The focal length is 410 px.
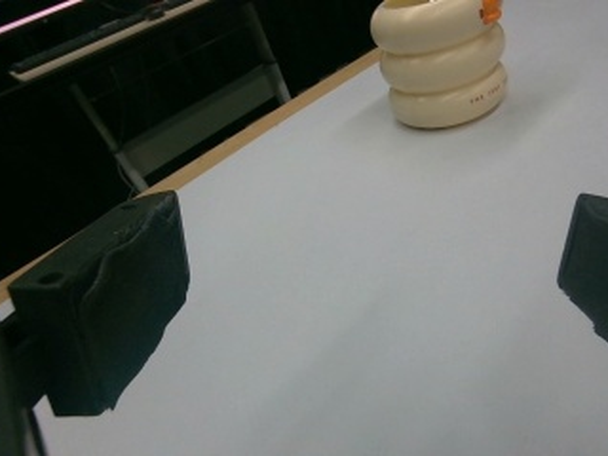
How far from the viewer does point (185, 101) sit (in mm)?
1789

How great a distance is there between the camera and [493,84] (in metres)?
0.320

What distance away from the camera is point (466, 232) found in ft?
0.788

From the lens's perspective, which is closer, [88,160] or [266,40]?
[88,160]

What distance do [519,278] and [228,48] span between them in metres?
1.850

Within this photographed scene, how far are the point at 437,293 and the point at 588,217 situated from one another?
0.141 meters

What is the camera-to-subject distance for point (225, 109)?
6.184ft

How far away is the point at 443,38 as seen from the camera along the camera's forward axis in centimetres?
29.4

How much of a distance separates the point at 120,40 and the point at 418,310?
48.84 inches

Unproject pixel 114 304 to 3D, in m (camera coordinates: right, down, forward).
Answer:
(-0.032, 0.013, 0.074)

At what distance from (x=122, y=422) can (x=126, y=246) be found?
187 millimetres

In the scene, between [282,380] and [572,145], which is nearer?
[282,380]

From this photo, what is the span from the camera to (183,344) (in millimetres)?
254

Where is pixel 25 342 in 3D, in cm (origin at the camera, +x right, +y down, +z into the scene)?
(-4.2, 1.7, 6.6)

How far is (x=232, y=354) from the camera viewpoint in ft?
0.762

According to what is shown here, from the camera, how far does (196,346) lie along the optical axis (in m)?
0.249

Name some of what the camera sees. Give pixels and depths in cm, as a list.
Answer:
- cup [441, 65]: 30.6 cm

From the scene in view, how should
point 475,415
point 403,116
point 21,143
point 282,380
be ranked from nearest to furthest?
point 475,415
point 282,380
point 403,116
point 21,143
